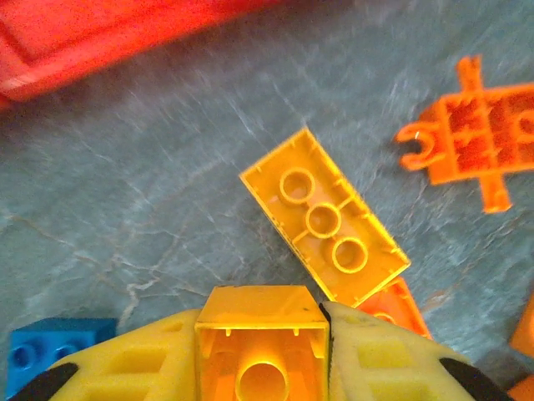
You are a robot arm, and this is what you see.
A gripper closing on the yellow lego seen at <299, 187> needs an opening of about 3.1 centimetres.
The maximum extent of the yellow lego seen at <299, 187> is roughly 6.4 centimetres.
